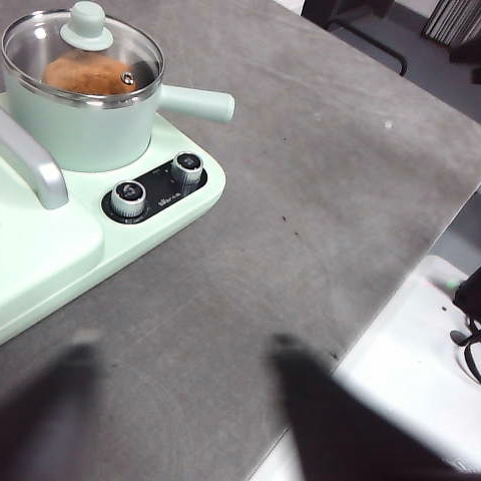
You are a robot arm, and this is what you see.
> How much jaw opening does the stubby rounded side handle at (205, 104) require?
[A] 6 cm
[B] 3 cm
B
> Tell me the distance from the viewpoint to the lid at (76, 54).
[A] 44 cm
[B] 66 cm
A
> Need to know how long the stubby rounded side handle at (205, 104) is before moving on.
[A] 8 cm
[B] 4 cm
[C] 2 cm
A
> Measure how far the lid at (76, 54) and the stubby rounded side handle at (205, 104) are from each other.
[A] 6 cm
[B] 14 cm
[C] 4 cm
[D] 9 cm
B
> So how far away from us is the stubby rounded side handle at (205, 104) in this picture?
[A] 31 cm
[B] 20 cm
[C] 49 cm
C
